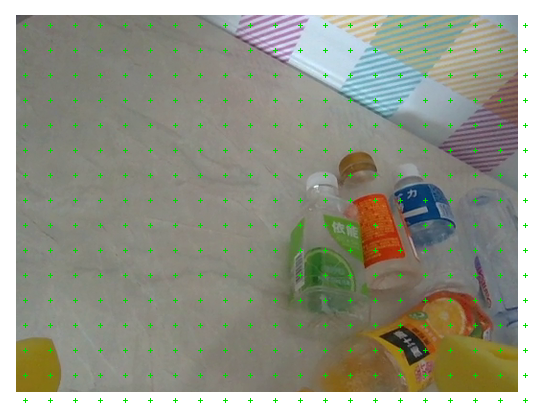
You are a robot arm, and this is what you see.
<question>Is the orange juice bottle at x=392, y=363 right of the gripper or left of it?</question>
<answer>Right.</answer>
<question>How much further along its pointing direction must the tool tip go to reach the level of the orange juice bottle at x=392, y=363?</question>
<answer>5.2 in.</answer>
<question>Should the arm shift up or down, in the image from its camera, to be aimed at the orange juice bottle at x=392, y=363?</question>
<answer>Down.</answer>
